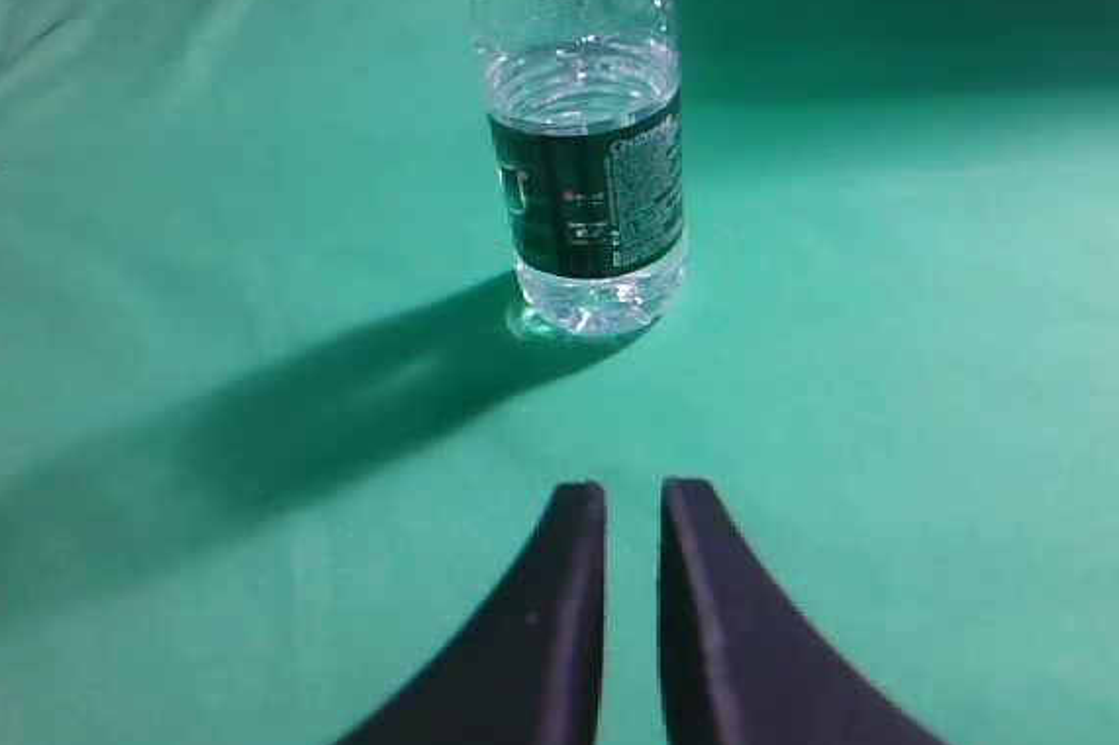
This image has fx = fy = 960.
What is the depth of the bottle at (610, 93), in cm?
28.7
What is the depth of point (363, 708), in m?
0.237
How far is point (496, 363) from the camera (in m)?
0.328
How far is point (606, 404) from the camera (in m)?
0.310
